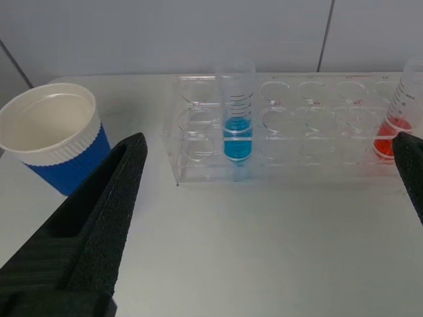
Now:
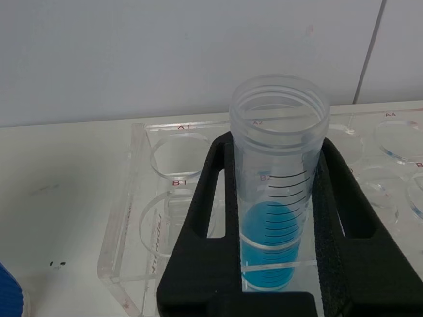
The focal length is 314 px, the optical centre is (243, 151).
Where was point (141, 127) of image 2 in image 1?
[176, 77]
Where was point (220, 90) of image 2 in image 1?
[225, 58]
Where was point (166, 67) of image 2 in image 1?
[191, 41]
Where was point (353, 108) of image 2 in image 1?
[315, 75]
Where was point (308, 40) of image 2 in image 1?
[283, 28]
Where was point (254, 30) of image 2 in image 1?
[248, 20]
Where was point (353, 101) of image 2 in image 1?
[317, 70]
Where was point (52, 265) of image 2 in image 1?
hidden
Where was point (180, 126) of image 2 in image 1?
[197, 77]
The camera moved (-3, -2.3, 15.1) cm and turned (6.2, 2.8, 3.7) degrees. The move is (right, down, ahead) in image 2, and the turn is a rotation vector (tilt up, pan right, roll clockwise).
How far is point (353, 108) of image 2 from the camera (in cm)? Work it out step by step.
Match in image 1: (315, 75)
Lens distortion: small
Without the rotation = (315, 75) rotated by (-6.2, -2.8, -3.7) degrees = (294, 107)
Shift in x = 294 - 353 = -59 px
Pixels from centre = 294 - 243 = 51 px
Depth = (focal length * move right - pixels from centre * move ahead) / shift = (314 * (-3) - 51 * 15.1) / (-59) = (-942 - 770.1) / (-59) = -1712.1 / (-59) = 29.0 cm
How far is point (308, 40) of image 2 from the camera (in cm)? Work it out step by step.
Match in image 1: (283, 28)
Lens distortion: small
Without the rotation = (283, 28) rotated by (-6.2, -2.8, -3.7) degrees = (260, 64)
Shift in x = 260 - 308 = -48 px
Pixels from centre = 260 - 243 = 17 px
Depth = (focal length * move right - pixels from centre * move ahead) / shift = (314 * (-3) - 17 * 15.1) / (-48) = (-942 - 256.7) / (-48) = -1198.7 / (-48) = 25.0 cm
